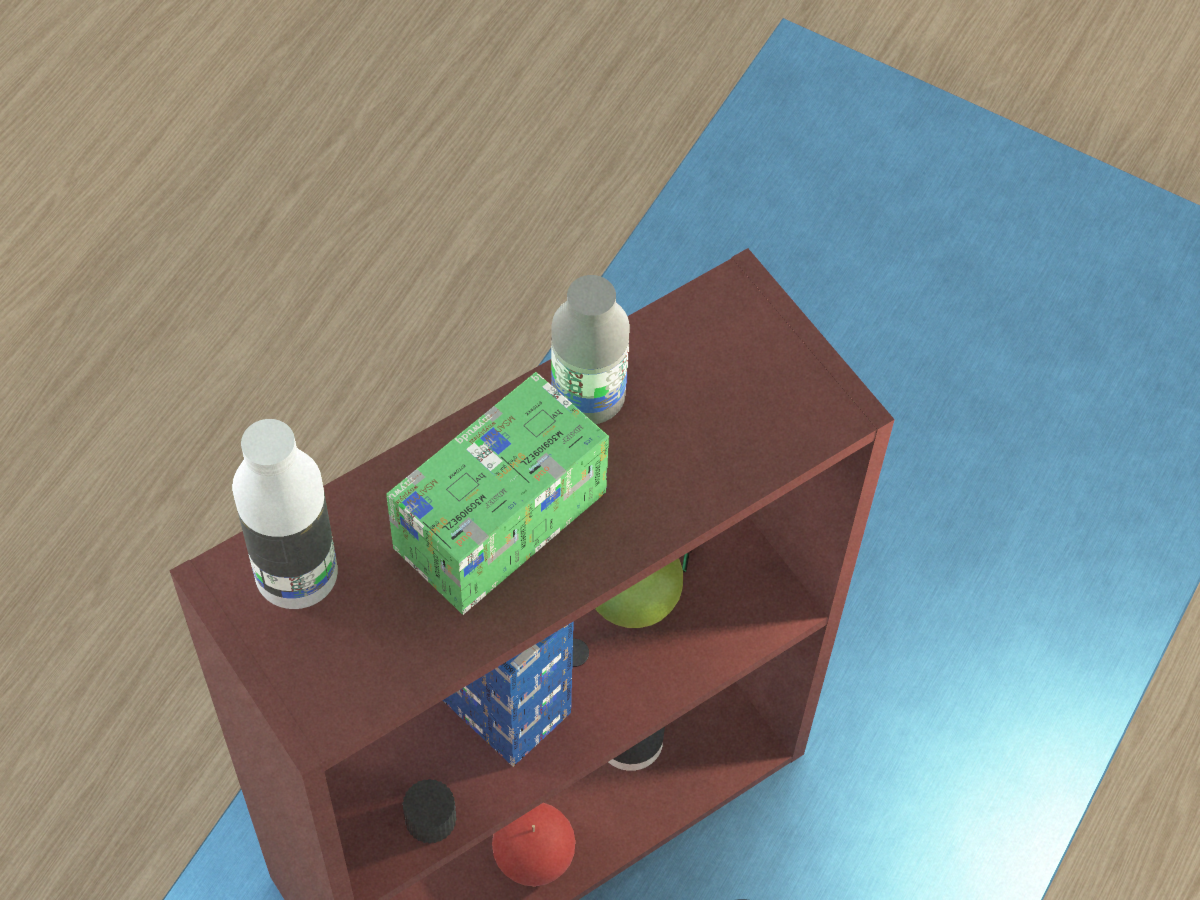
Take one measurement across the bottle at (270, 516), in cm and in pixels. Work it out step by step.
Actual size ≈ 5.0 cm
Edges: (241, 524), (325, 503)
Size in the image = sqrt((325 - 241)^2 + (524 - 503)^2) = 87 px
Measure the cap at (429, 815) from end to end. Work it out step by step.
Actual size ≈ 4.5 cm
Edges: (429, 779), (429, 842)
Size in the image = 842 - 779 = 63 px
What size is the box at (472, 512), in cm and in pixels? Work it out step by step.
Actual size ≈ 14.2 cm
Edges: (411, 565), (585, 416)
Size in the image = sqrt((585 - 411)^2 + (565 - 416)^2) = 229 px
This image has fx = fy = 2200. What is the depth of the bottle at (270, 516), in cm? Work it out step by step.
Distance from the camera = focal length * actual size / size in the image = 2200 * 5.0 / 87 = 126.4 cm
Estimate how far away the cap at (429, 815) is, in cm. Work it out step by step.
Distance from the camera = focal length * actual size / size in the image = 2200 * 4.5 / 63 = 157.1 cm
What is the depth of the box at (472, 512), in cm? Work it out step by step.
Distance from the camera = focal length * actual size / size in the image = 2200 * 14.2 / 229 = 136.4 cm
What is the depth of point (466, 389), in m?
2.913
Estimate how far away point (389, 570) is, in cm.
137.6
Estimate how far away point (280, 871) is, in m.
1.761
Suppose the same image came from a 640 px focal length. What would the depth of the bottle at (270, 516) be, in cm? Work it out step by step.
Distance from the camera = focal length * actual size / size in the image = 640 * 5.0 / 87 = 36.8 cm
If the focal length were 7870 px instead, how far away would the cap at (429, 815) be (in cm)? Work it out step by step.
Distance from the camera = focal length * actual size / size in the image = 7870 * 4.5 / 63 = 562.1 cm
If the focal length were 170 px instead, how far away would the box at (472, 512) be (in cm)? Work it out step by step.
Distance from the camera = focal length * actual size / size in the image = 170 * 14.2 / 229 = 10.5 cm
